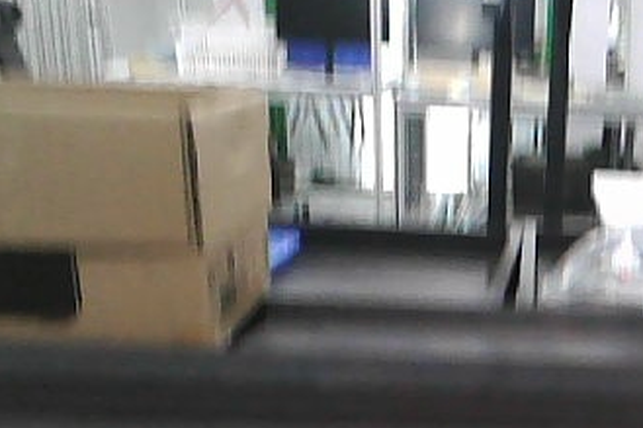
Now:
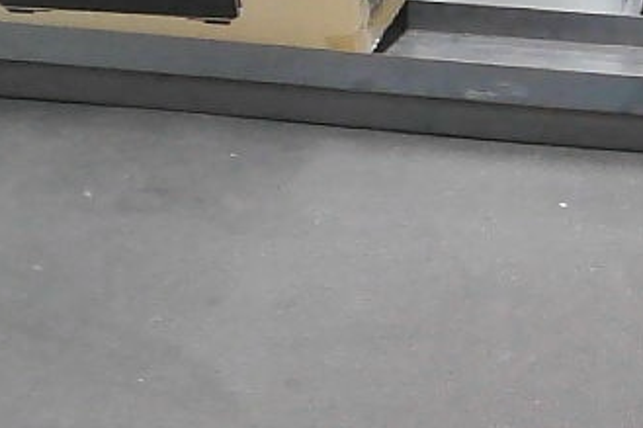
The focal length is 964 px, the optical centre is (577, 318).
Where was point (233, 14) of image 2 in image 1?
[74, 314]
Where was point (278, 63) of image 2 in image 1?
[117, 361]
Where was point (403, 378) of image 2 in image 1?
out of view
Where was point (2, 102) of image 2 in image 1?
out of view
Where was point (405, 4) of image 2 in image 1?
[262, 303]
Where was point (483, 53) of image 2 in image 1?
[342, 345]
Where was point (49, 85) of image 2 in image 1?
out of view
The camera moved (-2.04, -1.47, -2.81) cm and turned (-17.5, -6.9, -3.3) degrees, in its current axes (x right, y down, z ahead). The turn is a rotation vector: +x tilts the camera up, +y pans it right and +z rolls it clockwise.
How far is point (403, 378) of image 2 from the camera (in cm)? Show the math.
Same point in image 1: out of view, so can't triangulate
Depth by eye ≈ 65.8 cm
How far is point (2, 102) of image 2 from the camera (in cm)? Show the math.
Same point in image 1: out of view, so can't triangulate
Depth by eye ≈ 99.6 cm
